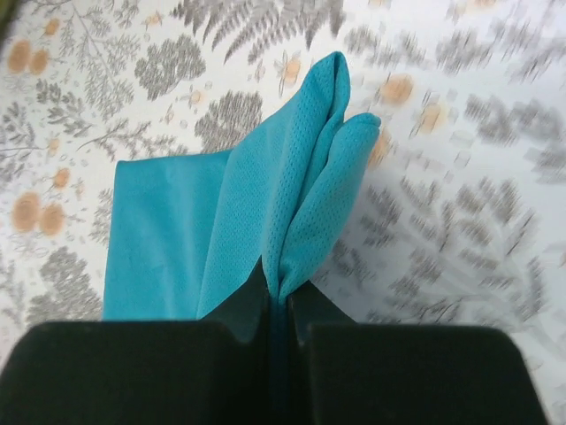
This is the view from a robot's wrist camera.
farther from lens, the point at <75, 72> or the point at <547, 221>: point at <75, 72>
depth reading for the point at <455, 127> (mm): 191
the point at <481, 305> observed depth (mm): 174
